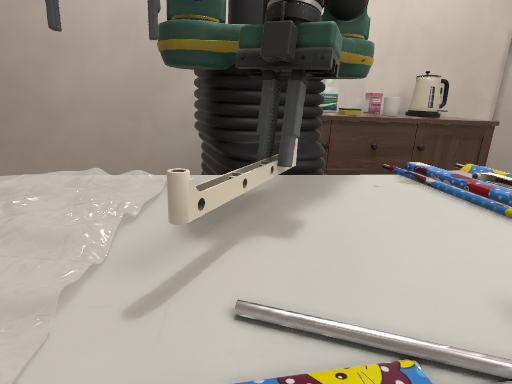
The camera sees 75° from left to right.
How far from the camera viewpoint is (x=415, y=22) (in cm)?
194.3

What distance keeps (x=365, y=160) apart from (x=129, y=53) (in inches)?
51.84

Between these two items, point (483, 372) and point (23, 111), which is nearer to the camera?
point (483, 372)

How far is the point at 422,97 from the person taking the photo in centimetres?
180.4

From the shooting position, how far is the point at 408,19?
6.334 ft

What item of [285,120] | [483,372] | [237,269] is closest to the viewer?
[483,372]

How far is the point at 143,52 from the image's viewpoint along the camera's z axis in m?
1.720

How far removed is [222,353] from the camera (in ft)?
0.600

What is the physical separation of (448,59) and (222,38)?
1.903m

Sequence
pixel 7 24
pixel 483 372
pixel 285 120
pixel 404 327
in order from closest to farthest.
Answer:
1. pixel 483 372
2. pixel 404 327
3. pixel 285 120
4. pixel 7 24

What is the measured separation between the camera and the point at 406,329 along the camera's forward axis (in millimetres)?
209

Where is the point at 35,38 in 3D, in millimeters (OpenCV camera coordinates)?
(-1067, -742, 1615)

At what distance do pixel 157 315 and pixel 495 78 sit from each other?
2.635 m

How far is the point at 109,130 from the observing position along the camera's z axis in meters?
1.795

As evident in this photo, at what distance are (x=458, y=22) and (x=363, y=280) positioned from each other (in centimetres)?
232.8

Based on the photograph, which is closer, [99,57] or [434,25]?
[99,57]

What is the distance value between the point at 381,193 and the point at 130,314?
1.354 feet

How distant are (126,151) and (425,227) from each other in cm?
174.0

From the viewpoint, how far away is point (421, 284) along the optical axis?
0.261 metres

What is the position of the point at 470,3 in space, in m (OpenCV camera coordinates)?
(1.268, -1.114, 1.973)

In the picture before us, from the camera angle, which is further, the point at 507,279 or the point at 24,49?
the point at 24,49

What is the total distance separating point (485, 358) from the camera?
175mm

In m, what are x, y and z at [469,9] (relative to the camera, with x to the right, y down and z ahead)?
(1.268, -1.084, 1.982)
